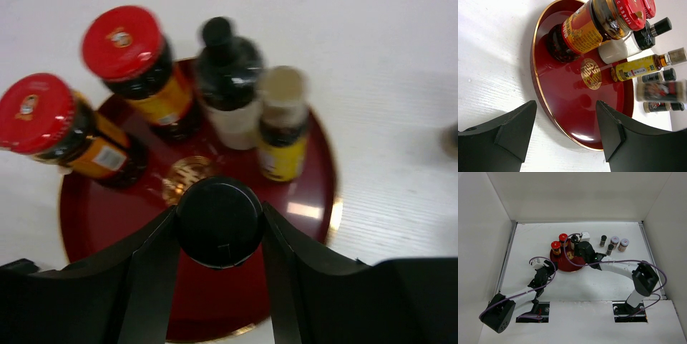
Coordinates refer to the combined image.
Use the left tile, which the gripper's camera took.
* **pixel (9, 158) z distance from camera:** 37.1 centimeters
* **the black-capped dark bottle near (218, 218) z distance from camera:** 12.4 centimeters
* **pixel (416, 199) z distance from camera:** 27.5 centimeters
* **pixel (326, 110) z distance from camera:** 31.5 centimeters
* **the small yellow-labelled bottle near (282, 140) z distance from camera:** 19.5 centimeters
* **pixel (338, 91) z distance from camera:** 31.9 centimeters
